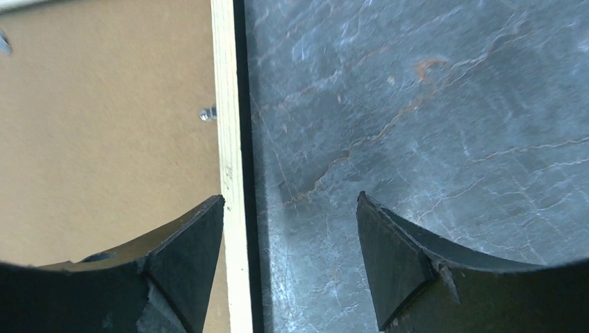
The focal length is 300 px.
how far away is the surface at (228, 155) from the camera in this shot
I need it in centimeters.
Around 18.7 cm.
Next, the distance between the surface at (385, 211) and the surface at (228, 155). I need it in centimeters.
I'd say 10.7 cm.
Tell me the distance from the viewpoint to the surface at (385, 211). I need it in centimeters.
Somewhere near 11.6 cm.
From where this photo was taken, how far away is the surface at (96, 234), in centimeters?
Roughly 22.4 cm from the viewpoint.
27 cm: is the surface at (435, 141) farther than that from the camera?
No.
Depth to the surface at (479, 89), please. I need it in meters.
The depth is 0.173 m.
